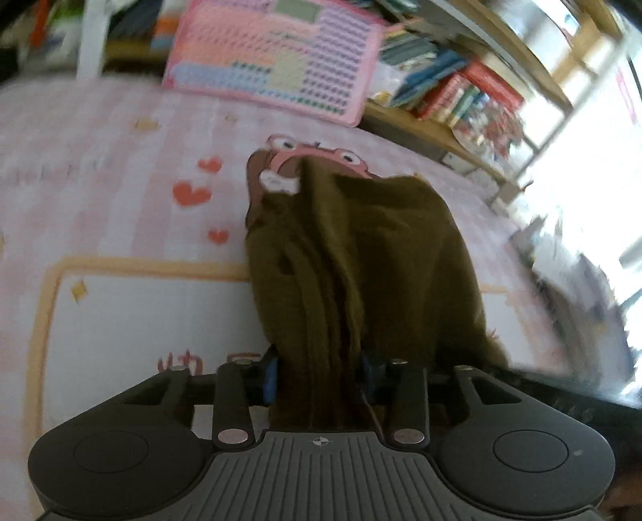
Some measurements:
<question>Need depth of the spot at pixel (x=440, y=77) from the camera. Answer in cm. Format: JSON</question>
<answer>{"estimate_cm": 47.5}</answer>
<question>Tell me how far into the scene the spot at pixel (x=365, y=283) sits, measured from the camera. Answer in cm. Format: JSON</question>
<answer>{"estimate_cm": 16.9}</answer>
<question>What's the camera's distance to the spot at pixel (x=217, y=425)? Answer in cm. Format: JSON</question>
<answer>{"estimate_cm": 6.4}</answer>
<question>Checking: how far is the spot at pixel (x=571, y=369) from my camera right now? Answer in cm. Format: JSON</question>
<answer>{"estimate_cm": 34.9}</answer>
